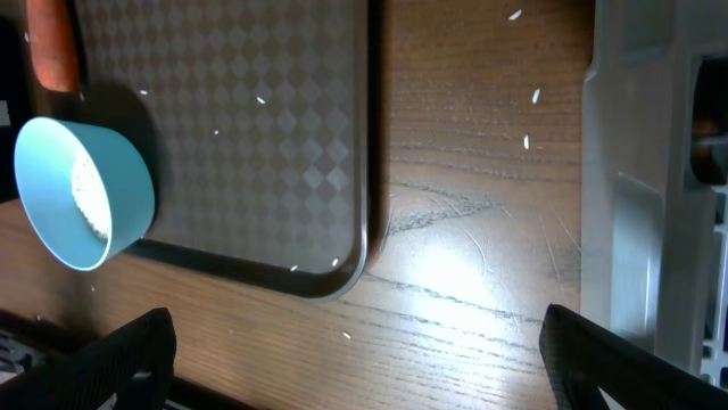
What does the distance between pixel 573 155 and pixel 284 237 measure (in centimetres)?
18.2

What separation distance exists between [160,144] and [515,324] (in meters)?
0.28

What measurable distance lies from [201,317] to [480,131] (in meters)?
0.28

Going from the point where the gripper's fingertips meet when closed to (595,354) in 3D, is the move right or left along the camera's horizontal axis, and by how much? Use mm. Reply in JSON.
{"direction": "right", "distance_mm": 48}

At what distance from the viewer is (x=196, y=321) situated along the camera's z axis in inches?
12.94

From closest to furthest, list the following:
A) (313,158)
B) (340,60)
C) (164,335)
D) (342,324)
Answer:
(164,335) → (340,60) → (313,158) → (342,324)

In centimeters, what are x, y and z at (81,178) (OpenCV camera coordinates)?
(-24.7, -2.2, 32.4)

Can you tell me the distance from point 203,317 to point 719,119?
0.36 m

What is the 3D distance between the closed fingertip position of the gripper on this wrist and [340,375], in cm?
20.1

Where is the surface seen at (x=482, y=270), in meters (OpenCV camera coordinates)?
(0.070, 0.038, 0.210)

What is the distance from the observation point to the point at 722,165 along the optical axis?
0.14 meters

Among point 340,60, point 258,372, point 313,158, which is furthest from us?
point 258,372

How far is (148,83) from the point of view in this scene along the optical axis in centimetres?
27.8

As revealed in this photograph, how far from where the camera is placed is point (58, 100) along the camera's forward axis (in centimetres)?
32.9

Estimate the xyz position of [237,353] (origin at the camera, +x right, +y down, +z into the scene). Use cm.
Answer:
(-10.6, 12.9, 31.5)

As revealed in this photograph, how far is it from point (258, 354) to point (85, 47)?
0.29 m

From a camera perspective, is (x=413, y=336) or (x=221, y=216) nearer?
(x=413, y=336)

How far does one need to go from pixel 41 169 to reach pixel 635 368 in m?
0.41

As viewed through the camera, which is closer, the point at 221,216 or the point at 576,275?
the point at 576,275

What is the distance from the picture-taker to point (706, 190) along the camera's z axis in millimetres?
83

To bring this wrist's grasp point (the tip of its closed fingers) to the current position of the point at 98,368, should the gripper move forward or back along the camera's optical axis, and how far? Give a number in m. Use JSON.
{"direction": "back", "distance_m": 0.026}

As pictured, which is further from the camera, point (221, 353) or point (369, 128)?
point (221, 353)

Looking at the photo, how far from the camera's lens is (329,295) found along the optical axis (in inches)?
9.43

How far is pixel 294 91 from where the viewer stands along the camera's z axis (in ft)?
0.75

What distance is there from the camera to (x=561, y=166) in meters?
0.18

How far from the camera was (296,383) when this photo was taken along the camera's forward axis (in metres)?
0.29

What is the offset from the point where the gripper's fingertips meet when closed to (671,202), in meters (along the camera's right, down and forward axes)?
(0.073, -0.035, -0.009)
